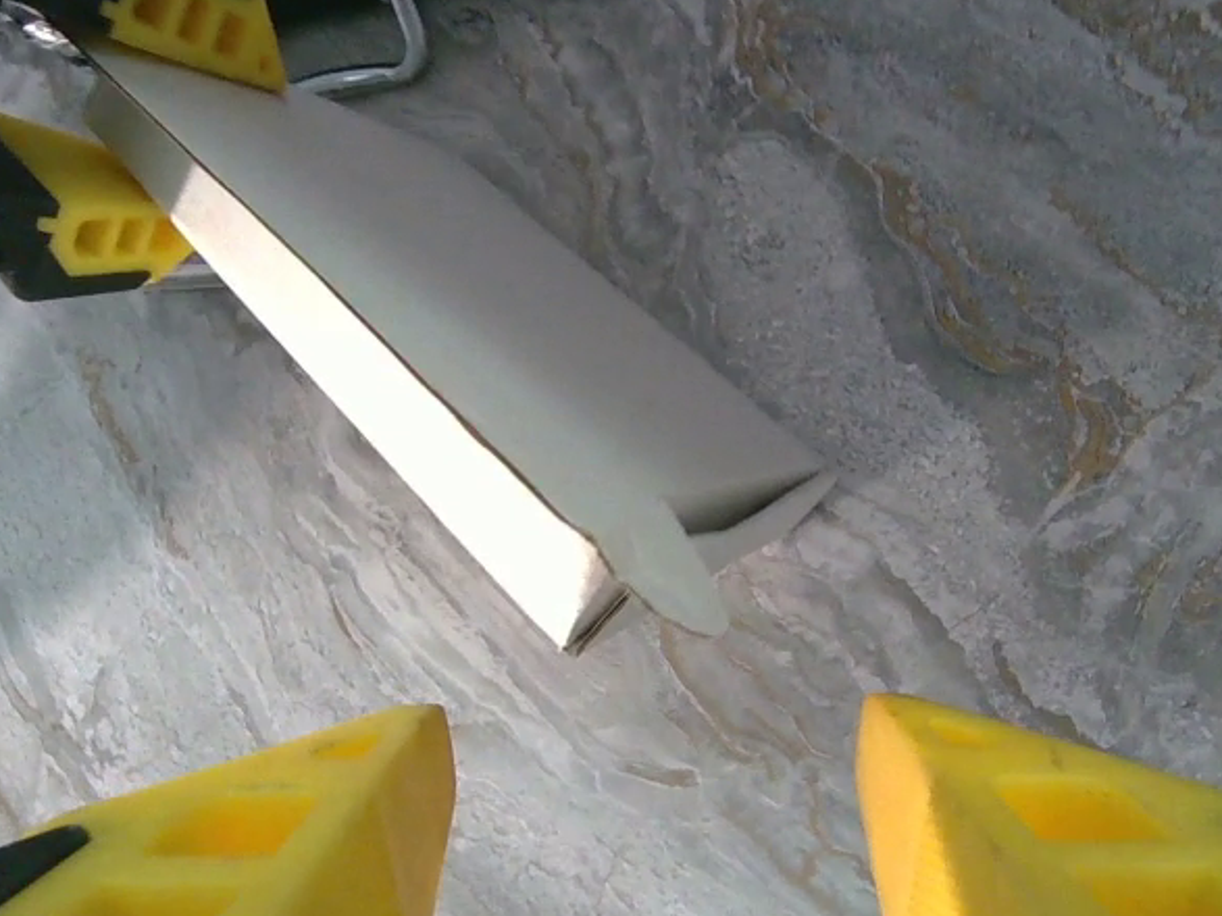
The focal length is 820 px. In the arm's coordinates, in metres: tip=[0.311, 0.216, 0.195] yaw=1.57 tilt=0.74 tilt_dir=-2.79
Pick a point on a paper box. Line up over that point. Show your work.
Paper box: at (456, 348)
Going straight down, the gripper lands at: (822, 666)
Error right in the image: about -0.054 m
Error up in the image: about 0.069 m
Image right, in the arm's axes = (cos(yaw), sin(yaw)) = (cos(1.57), sin(1.57)) = (0.001, 1.000)
Image up, in the arm's axes = (-sin(yaw), cos(yaw)) = (-1.000, 0.001)
Move = error right * image right + error up * image up = -0.054 * (0.001, 1.000) + 0.069 * (-1.000, 0.001) = (-0.069, -0.054) m
Goal = tip + move = (0.311, 0.216) + (-0.069, -0.054) = (0.242, 0.162) m
Distance to move = sqrt((-0.069)^2 + (-0.054)^2) = 0.088 m
Lined up to begin with (within 0.02 m)? 0.088 >= 0.02, so no
